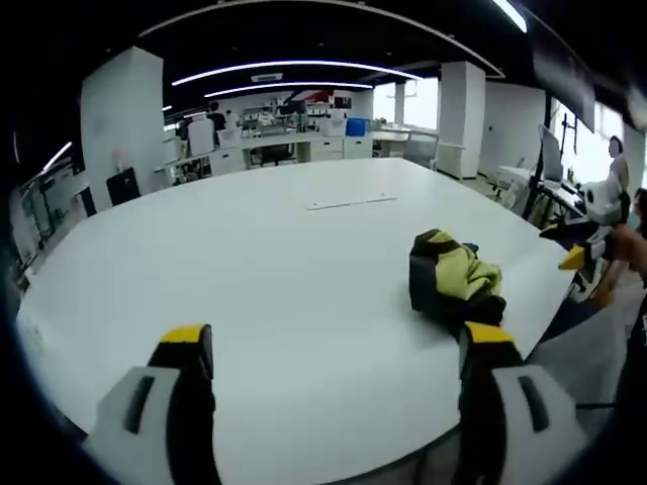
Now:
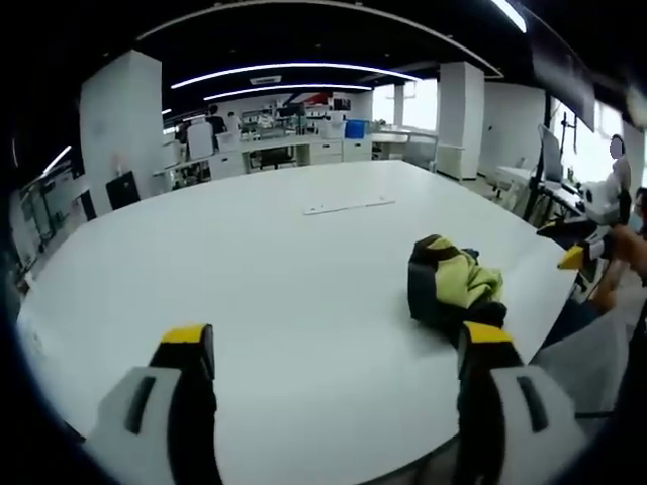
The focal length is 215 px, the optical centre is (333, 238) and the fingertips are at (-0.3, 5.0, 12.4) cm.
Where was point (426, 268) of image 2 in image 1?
[427, 261]
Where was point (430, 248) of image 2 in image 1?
[430, 241]
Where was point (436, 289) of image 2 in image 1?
[436, 281]
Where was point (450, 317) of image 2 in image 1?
[451, 309]
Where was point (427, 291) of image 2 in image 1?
[428, 283]
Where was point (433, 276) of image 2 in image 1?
[433, 268]
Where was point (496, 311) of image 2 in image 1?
[496, 305]
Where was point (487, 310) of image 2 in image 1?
[487, 304]
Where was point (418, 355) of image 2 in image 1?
[419, 346]
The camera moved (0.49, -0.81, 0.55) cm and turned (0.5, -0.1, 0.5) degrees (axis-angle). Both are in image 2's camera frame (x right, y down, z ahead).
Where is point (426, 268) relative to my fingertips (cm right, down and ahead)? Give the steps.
Match in image 1: (427, 261)
Lens distortion: small
With the camera's turn undone = (427, 261) rotated by (-0.5, 0.1, -0.5) degrees = (428, 262)
Shift in y = 262 - 268 = -6 px, too small to triangulate
Depth ≈ 28.7 cm
Right of the camera ≈ 13.4 cm
Down from the camera ≈ 4.3 cm
Offset = (right, down, depth) - fingertips = (13.4, 4.3, 28.7) - (-0.3, 5.0, 12.4) = (13.7, -0.7, 16.3) cm
Between the fingers? no
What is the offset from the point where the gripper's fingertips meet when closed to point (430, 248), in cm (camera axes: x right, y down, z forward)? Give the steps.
Match in image 1: (430, 241)
Lens distortion: small
With the camera's turn undone = (430, 241) rotated by (-0.5, 0.1, -0.5) degrees = (430, 242)
Shift in y = 242 - 248 = -6 px, too small to triangulate
Depth ≈ 31.0 cm
Right of the camera ≈ 15.1 cm
Down from the camera ≈ 1.5 cm
Offset = (right, down, depth) - fingertips = (15.1, 1.5, 31.0) - (-0.3, 5.0, 12.4) = (15.4, -3.5, 18.6) cm
Between the fingers? no
